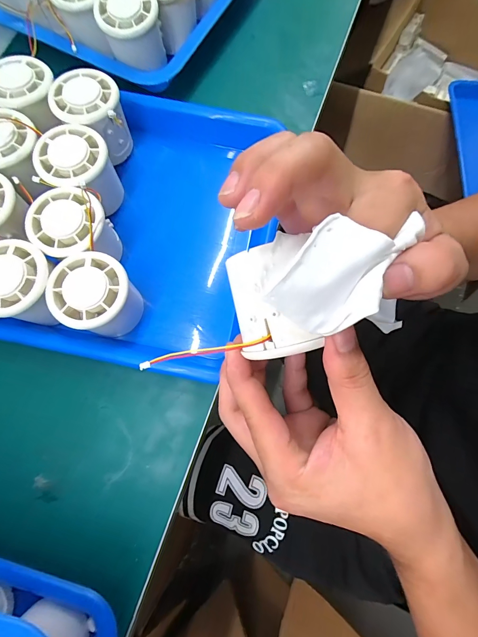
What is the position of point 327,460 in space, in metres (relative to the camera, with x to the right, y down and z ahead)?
(0.044, 0.071, 0.159)

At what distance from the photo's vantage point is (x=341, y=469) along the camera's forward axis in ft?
0.514

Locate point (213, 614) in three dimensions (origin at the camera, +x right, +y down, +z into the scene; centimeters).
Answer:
(-4.5, 53.2, 57.4)

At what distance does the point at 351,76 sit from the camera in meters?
0.853

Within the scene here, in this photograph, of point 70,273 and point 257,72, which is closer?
point 70,273

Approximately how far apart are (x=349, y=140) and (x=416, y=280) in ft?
2.439

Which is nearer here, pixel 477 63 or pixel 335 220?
pixel 335 220

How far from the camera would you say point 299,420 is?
8.13 inches

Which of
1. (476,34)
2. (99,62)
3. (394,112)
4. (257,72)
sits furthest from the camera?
(476,34)

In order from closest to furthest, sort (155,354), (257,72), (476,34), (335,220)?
(335,220)
(155,354)
(257,72)
(476,34)

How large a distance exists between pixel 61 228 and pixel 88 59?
198mm

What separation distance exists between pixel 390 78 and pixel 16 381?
92.3cm

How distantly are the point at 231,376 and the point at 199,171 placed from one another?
0.232 metres

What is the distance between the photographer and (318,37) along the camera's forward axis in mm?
373

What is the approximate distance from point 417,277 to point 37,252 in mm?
245

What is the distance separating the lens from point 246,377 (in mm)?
174

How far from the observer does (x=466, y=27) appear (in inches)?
34.82

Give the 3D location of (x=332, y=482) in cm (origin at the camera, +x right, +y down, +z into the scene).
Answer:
(4.6, 8.0, 15.6)

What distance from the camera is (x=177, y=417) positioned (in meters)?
0.262

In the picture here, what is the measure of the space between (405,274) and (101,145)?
0.819 ft

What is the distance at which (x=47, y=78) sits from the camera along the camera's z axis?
0.270 m

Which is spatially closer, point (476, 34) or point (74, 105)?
point (74, 105)

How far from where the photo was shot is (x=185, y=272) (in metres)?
0.294
